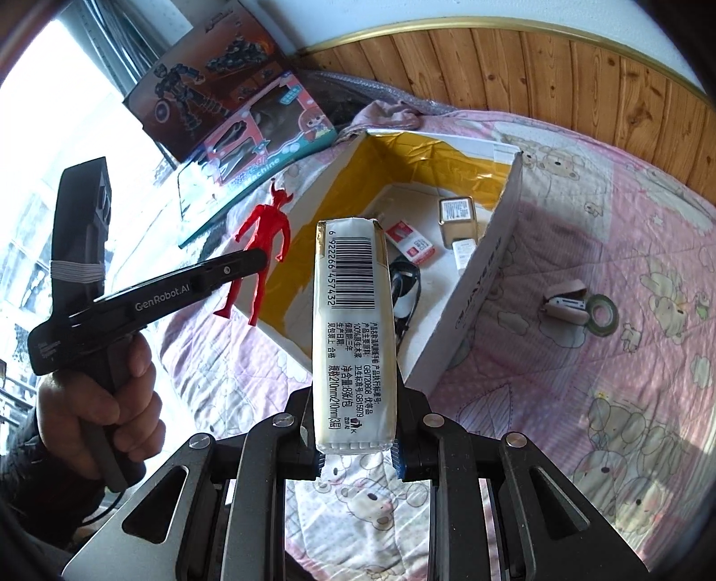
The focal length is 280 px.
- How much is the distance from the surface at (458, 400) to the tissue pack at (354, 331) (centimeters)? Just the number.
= 23.7
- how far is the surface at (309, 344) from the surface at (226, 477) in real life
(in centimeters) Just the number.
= 30.0
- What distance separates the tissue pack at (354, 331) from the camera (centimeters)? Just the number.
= 7.9
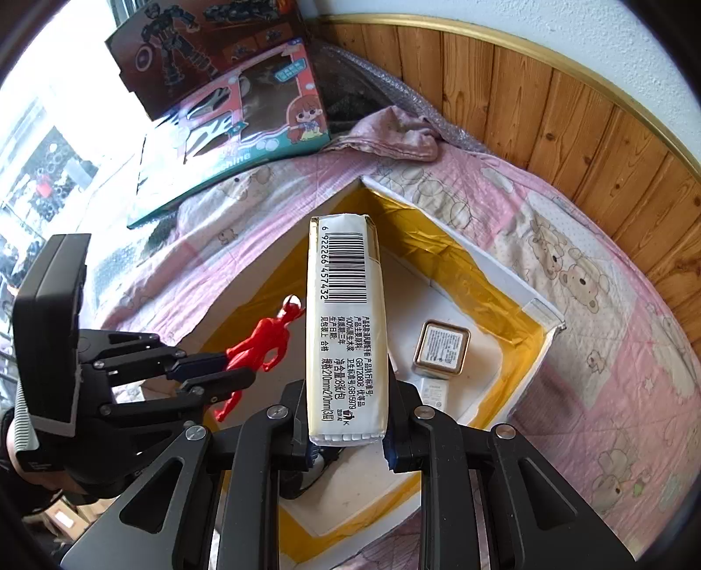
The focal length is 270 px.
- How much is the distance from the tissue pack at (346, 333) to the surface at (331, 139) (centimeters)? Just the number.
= 41.6
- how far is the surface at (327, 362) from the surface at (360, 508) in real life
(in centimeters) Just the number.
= 25.8
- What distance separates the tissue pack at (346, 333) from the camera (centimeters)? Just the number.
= 7.7
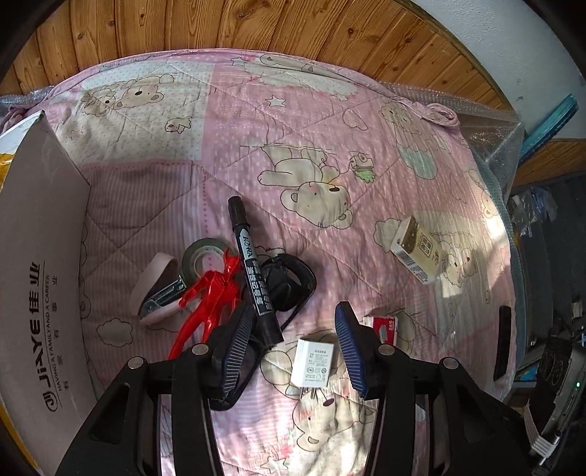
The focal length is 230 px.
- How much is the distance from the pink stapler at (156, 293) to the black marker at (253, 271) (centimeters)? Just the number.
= 8.3
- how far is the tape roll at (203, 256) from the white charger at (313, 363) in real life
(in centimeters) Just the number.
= 13.3
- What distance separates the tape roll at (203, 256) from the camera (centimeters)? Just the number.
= 18.7
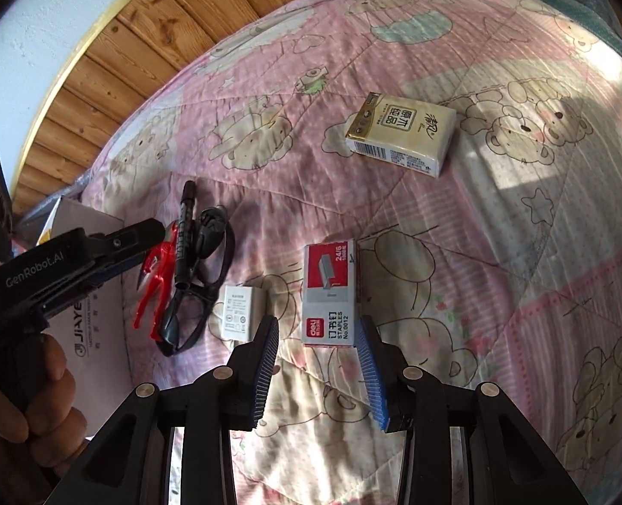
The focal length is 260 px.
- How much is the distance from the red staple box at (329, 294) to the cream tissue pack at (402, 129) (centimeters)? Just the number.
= 12.8
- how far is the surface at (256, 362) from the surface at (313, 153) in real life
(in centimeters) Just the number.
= 18.7
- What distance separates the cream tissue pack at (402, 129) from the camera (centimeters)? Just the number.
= 16.9
